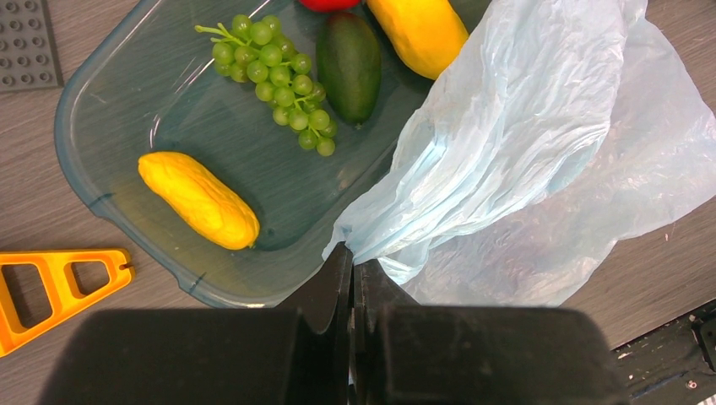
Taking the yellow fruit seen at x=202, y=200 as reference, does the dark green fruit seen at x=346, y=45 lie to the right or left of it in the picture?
right
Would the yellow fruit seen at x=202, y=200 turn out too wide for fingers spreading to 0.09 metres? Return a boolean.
false
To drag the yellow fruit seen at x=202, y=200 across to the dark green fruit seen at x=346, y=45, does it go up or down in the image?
up
